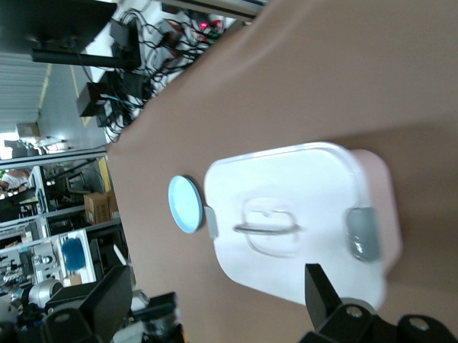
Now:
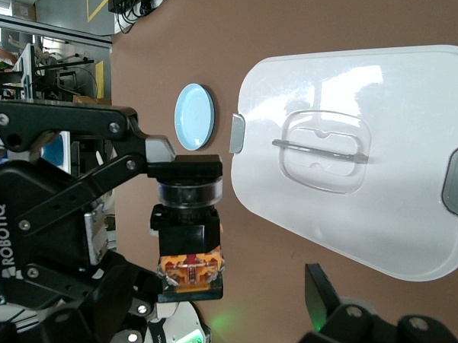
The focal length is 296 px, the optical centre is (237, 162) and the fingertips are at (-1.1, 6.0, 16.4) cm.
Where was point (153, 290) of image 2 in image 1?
out of view
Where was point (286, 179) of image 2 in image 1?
[254, 252]
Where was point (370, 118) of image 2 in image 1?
[291, 198]
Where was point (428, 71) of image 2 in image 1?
[312, 162]
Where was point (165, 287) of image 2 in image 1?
out of view
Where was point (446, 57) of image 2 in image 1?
[317, 152]
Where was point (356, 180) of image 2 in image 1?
[297, 245]
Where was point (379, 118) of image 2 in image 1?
[296, 197]
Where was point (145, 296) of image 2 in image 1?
out of view
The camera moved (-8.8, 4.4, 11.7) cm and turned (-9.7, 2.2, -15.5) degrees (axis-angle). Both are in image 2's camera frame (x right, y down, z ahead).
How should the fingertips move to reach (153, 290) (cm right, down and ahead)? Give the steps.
In image 1: out of view, so can't triangulate
Depth by eye ≈ 16.1 cm
Right of the camera = (x - centre x) × depth / focal length = (153 - 237) × 16.1 / 296 = -4.6 cm
Down from the camera = (y - centre y) × depth / focal length = (290 - 162) × 16.1 / 296 = 7.0 cm
From the fingertips = (right, down, depth) - fingertips = (-4.6, 7.0, 16.1) - (-1.1, 6.0, 16.4) = (-3.5, 1.0, -0.3) cm
Would closing now pinch that exact spot? maybe
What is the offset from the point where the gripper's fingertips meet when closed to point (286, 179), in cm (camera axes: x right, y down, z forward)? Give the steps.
In image 1: (254, 252)
Lens distortion: small
Corrected for the turn = (254, 252) rotated by (9.7, -2.2, 15.5) degrees = (225, 200)
Parallax in x = 225 - 286 = -61 px
Pixels from centre = 225 - 237 = -12 px
Depth = (focal length × move right - pixels from centre × move ahead) / parallax = (296 × (-8.8) - (-12) × 11.7) / (-61) = (-2604.8 - (-140.4)) / (-61) = -2464.4 / (-61) = 40.4 cm
Right of the camera = (x - centre x) × depth / focal length = (286 - 237) × 40.4 / 296 = 6.7 cm
Down from the camera = (y - centre y) × depth / focal length = (179 - 162) × 40.4 / 296 = 2.3 cm
From the fingertips = (right, down, depth) - fingertips = (6.7, 2.3, 40.4) - (-1.1, 6.0, 16.4) = (7.8, -3.7, 24.0) cm
Would closing now pinch that exact spot? no
